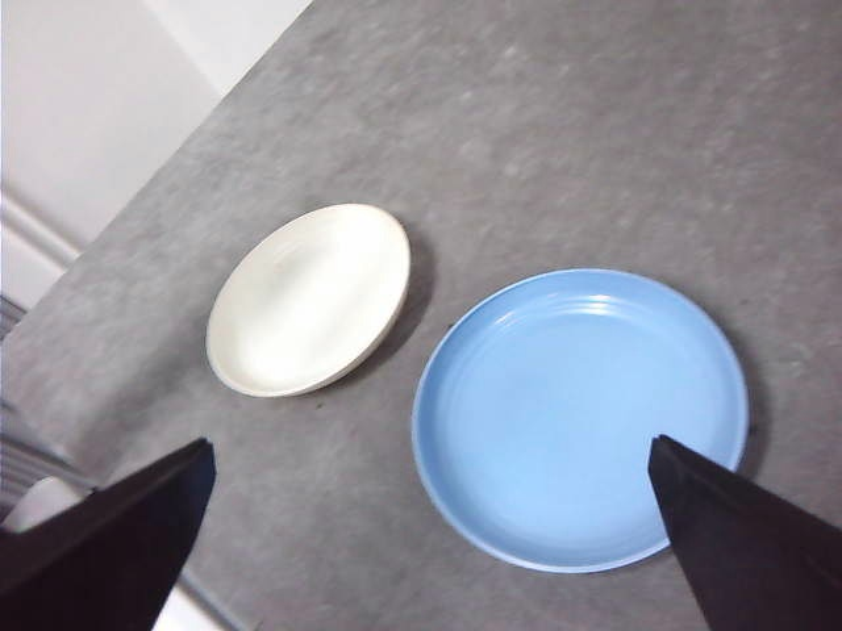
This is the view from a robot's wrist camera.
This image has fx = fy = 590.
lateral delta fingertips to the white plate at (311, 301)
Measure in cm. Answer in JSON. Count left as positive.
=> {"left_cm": 10.9}
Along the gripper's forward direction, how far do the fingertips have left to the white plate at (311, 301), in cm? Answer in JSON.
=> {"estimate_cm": 40.1}
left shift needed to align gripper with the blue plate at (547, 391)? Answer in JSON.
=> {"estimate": false}
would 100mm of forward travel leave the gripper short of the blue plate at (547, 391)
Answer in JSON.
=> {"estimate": true}
